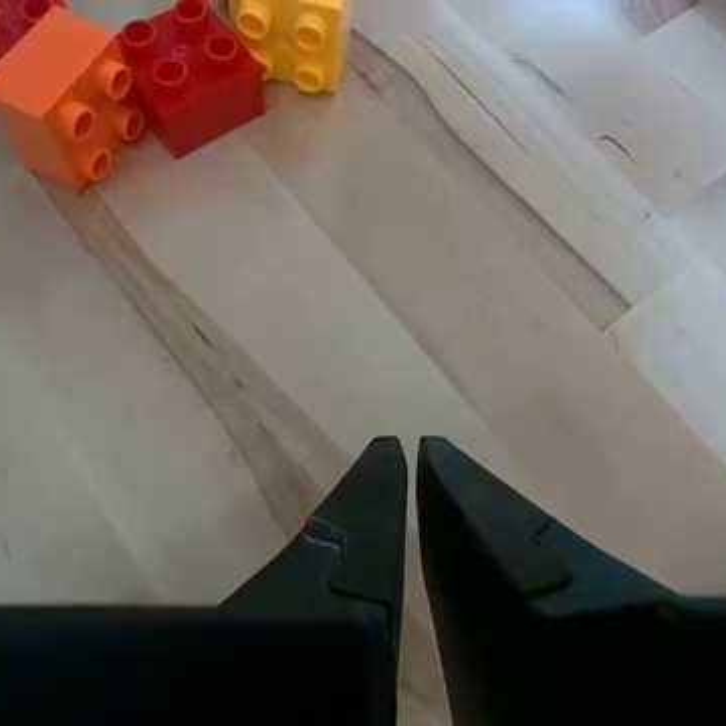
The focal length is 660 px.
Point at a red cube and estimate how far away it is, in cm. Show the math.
Pixel: (198, 73)
Edge pixels: (140, 97), (241, 46)
Apparent size = √((241 − 140)² + (97 − 46)²) = 113 px
True size ≈ 3.0 cm
Distance from the camera = focal length × true size / apparent size = 660 × 3.0 / 113 = 17.5 cm
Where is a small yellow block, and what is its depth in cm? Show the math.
Pixel: (293, 31)
Edge pixels: (247, 46), (345, 46)
Apparent size = 345 − 247 = 98 px
True size ≈ 2.8 cm
Distance from the camera = focal length × true size / apparent size = 660 × 2.8 / 98 = 18.9 cm
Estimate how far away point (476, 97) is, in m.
0.208
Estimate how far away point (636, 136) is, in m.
0.208
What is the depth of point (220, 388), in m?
0.168
